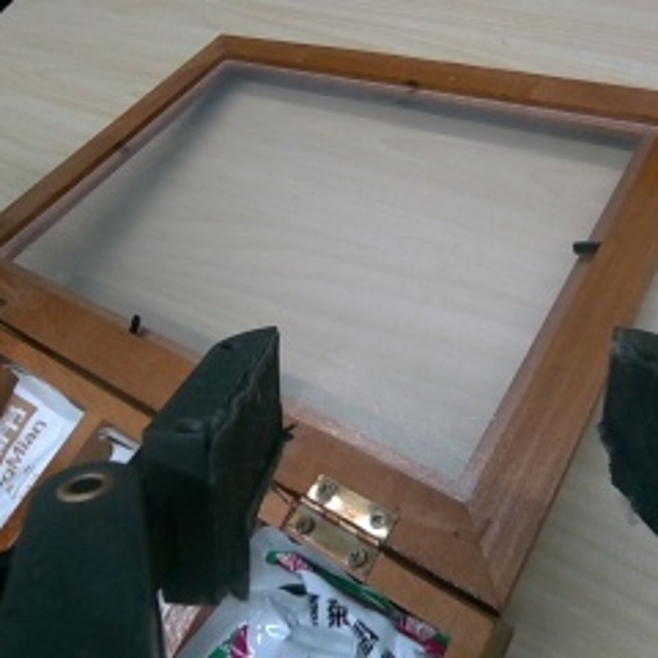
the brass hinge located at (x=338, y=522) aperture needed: 15 mm.
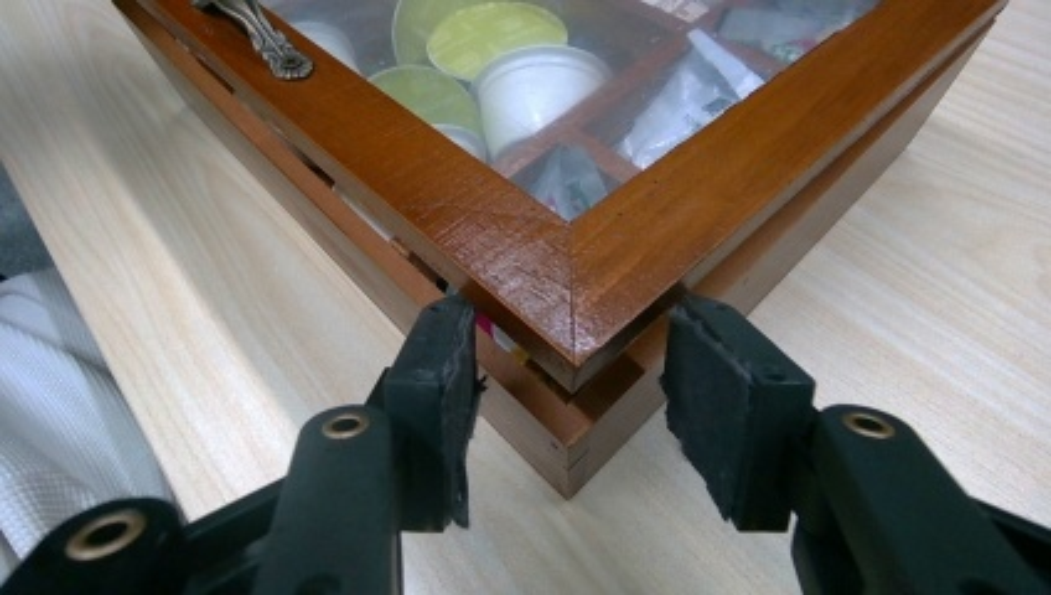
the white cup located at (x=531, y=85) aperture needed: 40 mm.
